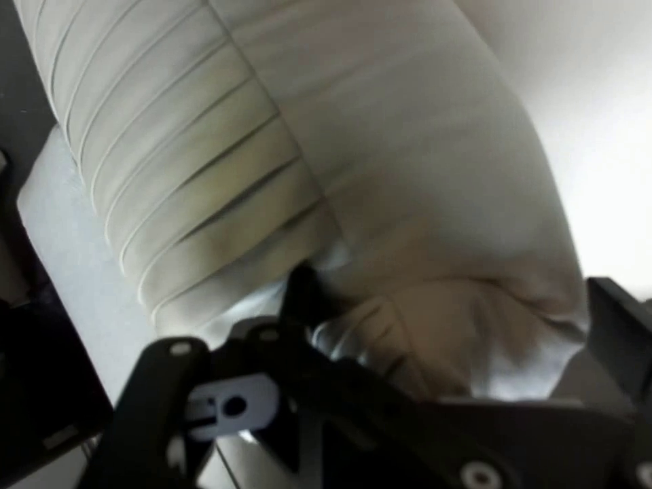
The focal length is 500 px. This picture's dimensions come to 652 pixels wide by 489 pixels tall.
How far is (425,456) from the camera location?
0.07m

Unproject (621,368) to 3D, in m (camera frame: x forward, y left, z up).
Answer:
(0.133, -0.081, -0.034)

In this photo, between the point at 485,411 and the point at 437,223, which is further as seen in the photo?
the point at 437,223

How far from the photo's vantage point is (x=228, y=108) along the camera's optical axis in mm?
161

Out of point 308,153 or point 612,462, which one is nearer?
point 612,462

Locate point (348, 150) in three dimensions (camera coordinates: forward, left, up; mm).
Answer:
(149, -7, 28)

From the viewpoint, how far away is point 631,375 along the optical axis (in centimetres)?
12.8

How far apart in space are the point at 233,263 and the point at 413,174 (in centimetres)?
6.2

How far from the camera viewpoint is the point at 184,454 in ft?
0.28

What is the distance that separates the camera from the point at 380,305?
0.14 m

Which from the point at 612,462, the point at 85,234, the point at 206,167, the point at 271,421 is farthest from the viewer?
the point at 85,234

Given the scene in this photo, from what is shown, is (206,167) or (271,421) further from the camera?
(206,167)

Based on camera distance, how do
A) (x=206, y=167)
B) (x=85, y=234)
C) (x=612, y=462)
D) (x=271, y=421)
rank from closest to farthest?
(x=612, y=462) → (x=271, y=421) → (x=206, y=167) → (x=85, y=234)

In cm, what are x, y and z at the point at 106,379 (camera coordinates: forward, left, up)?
(78.4, 33.8, -20.9)

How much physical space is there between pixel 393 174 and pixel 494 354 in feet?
0.20

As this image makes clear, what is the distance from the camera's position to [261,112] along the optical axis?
15.7 cm

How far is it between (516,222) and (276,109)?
8.0 centimetres

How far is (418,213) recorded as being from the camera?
0.471 ft

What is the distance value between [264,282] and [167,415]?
72mm

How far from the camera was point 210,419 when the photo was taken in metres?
0.11

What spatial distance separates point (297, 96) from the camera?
154 mm

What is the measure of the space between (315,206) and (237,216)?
25 millimetres

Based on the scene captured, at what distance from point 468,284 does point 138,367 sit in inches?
3.56
